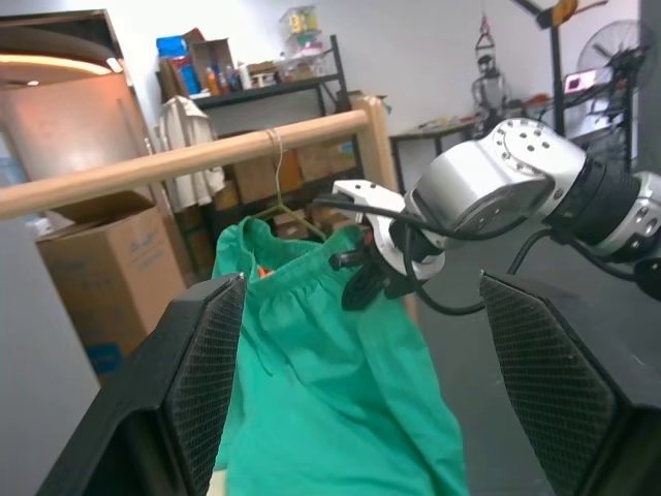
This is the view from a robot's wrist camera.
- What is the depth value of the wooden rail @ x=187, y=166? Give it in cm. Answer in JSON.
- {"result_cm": 40.9}
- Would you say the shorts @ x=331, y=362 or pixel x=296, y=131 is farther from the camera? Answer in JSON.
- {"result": "pixel x=296, y=131"}
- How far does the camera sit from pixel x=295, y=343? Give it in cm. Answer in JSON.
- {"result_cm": 38.8}
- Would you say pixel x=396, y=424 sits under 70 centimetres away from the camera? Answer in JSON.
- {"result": true}
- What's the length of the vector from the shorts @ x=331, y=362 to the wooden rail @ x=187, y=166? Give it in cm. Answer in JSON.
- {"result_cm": 23.9}
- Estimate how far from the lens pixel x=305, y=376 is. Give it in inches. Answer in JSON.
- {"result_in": 14.8}
